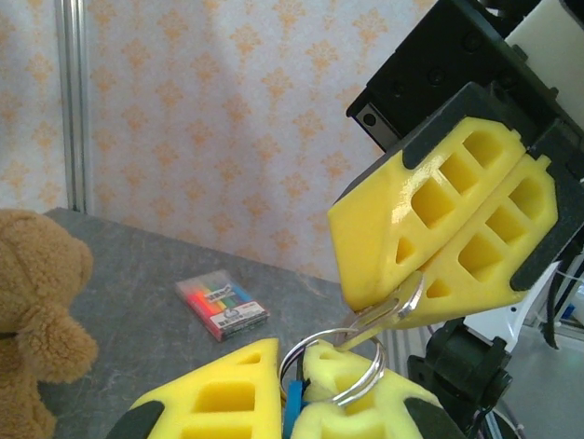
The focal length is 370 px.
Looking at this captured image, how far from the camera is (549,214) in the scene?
100 millimetres

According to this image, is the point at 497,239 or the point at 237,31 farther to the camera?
the point at 237,31

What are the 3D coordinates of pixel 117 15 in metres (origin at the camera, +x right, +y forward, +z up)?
(-0.328, 0.682, 0.385)

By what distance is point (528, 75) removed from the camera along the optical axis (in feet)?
0.372

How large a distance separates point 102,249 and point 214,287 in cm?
24.3

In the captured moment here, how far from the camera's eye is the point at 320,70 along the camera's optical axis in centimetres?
65.6

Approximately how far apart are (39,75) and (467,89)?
2.621 feet

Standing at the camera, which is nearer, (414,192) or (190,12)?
(414,192)

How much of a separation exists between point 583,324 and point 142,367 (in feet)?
2.633

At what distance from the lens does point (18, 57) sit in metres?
0.620

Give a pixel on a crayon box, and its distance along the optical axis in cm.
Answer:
(223, 306), 57.5 cm

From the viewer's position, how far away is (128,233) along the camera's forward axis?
75.2cm

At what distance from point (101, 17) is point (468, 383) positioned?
84.0 cm

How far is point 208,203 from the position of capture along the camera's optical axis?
792mm

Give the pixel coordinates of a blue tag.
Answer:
[292, 413]

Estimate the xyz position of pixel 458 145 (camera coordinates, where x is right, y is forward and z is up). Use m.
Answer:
(0.045, 0.098, 0.020)

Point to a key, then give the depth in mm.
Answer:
[393,310], 85 mm

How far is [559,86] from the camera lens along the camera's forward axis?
0.118 m

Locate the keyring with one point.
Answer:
[335, 367]

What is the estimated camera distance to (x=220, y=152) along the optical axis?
74.5cm

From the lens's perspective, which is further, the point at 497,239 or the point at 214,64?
the point at 214,64
